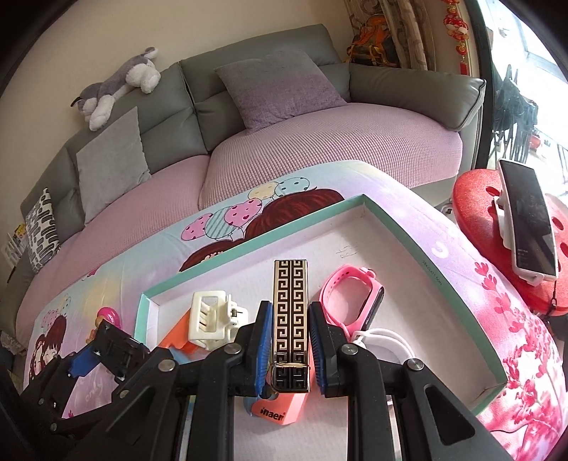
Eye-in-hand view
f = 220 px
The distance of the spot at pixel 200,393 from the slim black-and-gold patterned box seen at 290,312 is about 7 cm.
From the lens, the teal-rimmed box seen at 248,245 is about 23 cm away.
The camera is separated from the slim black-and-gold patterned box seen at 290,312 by 11 cm.
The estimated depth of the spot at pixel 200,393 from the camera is 5 cm.
